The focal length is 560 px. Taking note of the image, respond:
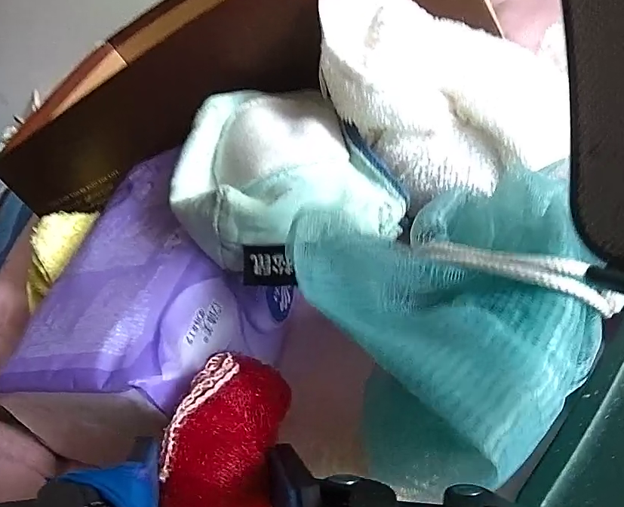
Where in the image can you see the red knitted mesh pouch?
(219,458)

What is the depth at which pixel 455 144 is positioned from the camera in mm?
201

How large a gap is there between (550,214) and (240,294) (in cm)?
10.9

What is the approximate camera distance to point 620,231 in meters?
0.103

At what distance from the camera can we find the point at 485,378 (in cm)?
12.0

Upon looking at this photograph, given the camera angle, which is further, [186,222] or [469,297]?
[186,222]

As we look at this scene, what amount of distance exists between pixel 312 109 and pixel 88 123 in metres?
0.139

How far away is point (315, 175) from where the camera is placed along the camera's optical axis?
0.612 feet

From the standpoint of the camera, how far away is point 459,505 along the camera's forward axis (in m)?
0.083

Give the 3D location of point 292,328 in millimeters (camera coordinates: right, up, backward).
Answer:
(-8, -30, -226)

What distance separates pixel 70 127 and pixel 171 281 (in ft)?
0.516

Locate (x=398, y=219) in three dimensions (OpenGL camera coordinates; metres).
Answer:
(0.029, 0.012, -0.187)

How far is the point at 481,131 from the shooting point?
199 mm

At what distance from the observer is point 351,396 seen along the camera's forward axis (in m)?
0.186

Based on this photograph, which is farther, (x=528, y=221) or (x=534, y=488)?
(x=528, y=221)

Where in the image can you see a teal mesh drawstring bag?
(460, 338)

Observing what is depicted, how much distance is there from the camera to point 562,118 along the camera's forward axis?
0.202 metres

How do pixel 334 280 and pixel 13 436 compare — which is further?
pixel 13 436

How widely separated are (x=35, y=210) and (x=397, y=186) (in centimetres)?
27.2
